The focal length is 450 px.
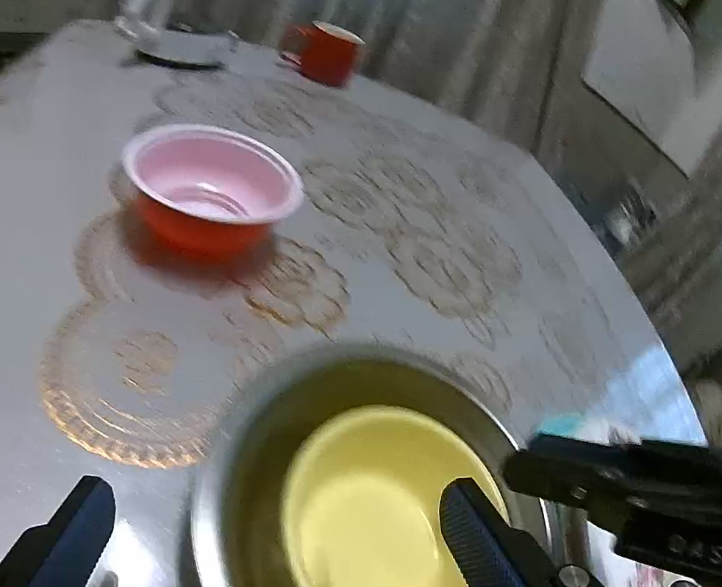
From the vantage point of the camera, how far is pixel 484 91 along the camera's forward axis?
68.85 inches

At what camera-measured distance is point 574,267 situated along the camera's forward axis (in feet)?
1.954

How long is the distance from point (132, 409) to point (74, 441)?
3.4 cm

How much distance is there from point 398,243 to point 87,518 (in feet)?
1.154

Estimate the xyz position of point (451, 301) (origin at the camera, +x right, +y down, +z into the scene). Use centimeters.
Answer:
(7.8, 0.5, 38.1)

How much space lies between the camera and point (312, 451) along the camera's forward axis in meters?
0.178

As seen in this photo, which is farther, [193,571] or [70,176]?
[70,176]

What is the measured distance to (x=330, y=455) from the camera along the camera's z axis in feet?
0.628

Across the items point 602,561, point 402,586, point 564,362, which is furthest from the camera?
point 564,362

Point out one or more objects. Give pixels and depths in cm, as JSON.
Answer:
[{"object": "yellow bowl", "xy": [381, 532], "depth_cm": 19.9}, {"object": "steel bowl", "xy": [251, 428], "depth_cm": 16.4}]

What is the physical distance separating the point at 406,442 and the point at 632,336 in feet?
1.633

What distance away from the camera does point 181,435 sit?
0.198m

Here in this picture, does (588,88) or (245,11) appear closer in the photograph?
(245,11)

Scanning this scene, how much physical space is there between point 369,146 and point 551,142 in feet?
5.181

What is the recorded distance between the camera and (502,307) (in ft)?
1.363

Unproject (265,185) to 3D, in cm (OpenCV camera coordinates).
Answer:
(-6.6, -7.9, 31.6)

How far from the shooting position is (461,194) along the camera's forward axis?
0.566 meters

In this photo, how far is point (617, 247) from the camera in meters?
2.456
